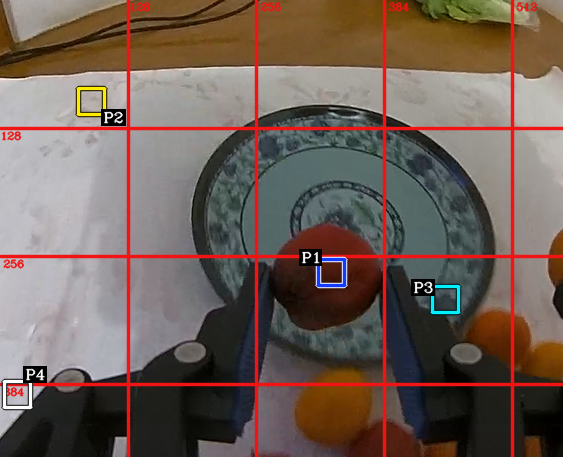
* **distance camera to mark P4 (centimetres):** 16.5
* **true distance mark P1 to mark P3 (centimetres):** 12.6
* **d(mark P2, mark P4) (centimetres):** 22.1
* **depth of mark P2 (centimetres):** 28.6
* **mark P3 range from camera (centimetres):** 20.7
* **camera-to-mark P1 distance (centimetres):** 11.0
